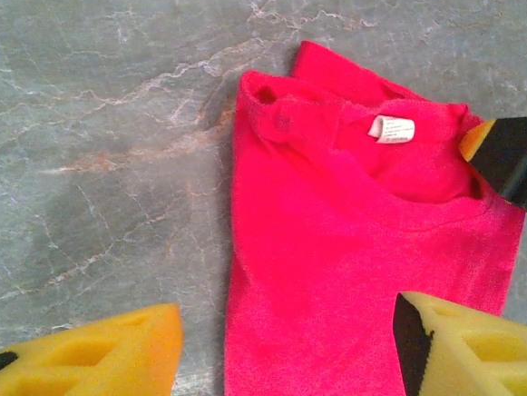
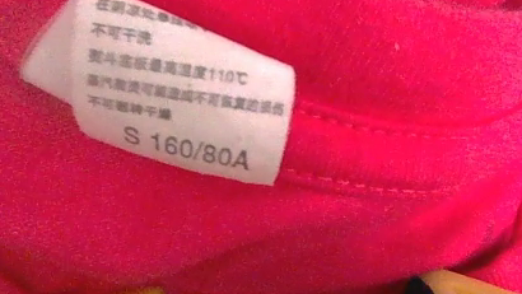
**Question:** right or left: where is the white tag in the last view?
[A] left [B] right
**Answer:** A

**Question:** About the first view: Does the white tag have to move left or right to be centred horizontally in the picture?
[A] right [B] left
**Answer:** B

